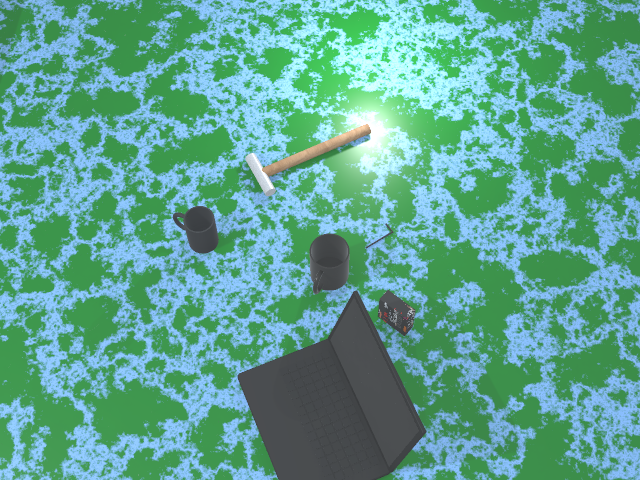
* **camera distance difference the spot at pixel x=25, y=160 vs the laptop @ x=334, y=405 (m):** 0.31
* **3D dist the laptop @ x=334, y=405 to the mug @ x=329, y=256 (m):** 0.35
* **camera-to-box @ x=396, y=312 distance (m):** 2.02
* **depth at the hammer @ x=300, y=157 (m):** 2.28
* **depth reading for the mug @ x=329, y=256 (m):** 2.18
* **deeper of the spot at pixel x=36, y=81 and the spot at pixel x=381, y=329:** spot at pixel x=36, y=81
* **the spot at pixel x=345, y=408 depth (m):** 2.00
